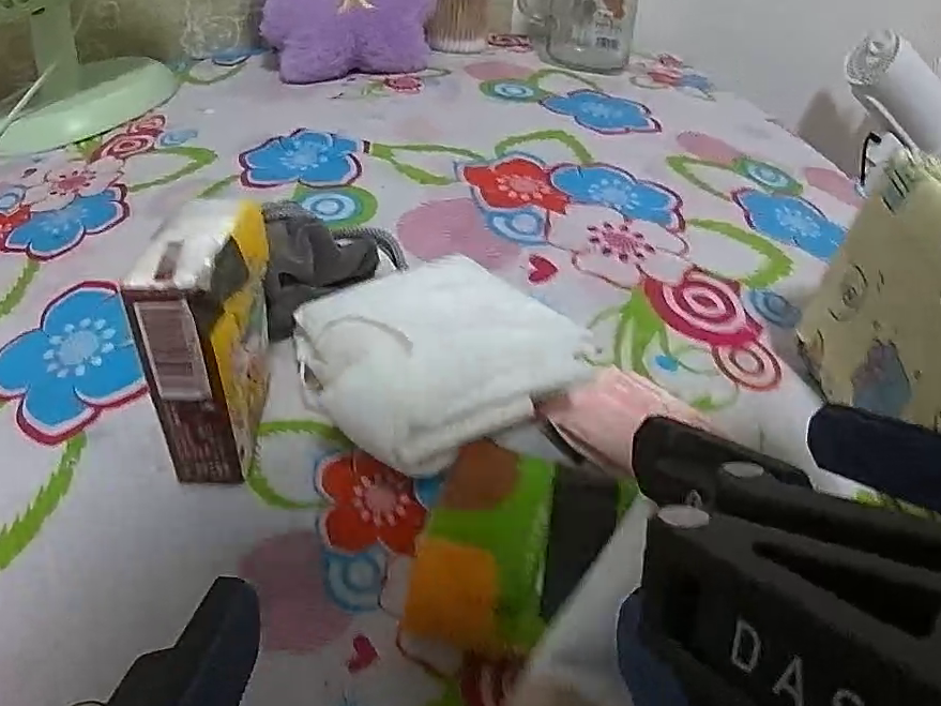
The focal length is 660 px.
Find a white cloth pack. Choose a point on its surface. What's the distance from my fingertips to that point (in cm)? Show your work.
Where the fingertips would meet: at (432, 590), depth ~ 13.1 cm
White cloth pack: at (428, 359), depth ~ 18.7 cm
Forward = object depth - fingertip depth = 18.7 - 13.1 = 5.6 cm
Right of the fingertips ~ -0.1 cm
Down from the fingertips ~ -5.2 cm
Total distance = sqrt(forward**2 + right**2 + down**2) = sqrt(5.6**2 + (-0.1)**2 + (-5.2)**2) = 7.6 cm
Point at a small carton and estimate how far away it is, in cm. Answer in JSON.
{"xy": [197, 286], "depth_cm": 14.6}
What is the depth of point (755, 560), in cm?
7.0
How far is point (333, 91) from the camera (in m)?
0.44
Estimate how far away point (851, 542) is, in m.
0.08
